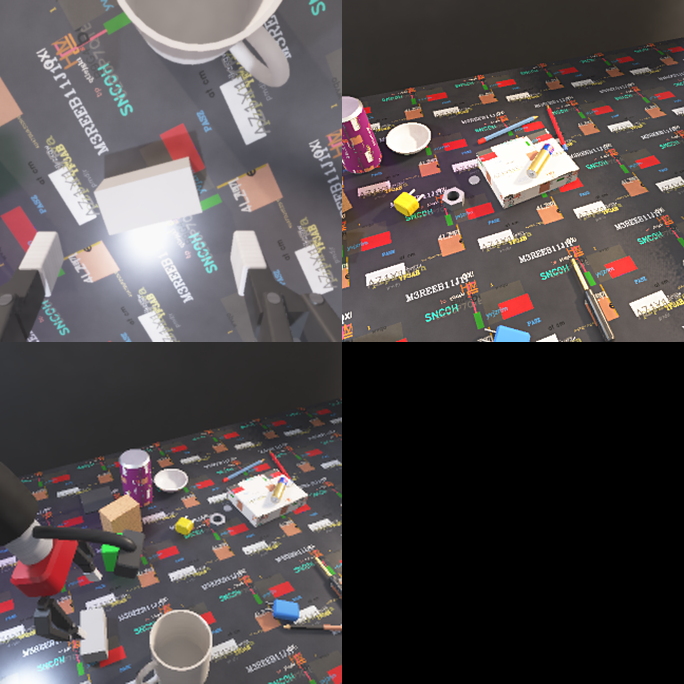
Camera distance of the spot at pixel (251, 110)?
0.252 m
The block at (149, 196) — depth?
0.237 m
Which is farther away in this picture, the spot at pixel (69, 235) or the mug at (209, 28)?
The spot at pixel (69, 235)
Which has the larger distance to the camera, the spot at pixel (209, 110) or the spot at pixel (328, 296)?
The spot at pixel (328, 296)
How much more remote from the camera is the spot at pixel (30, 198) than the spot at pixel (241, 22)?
0.045 m
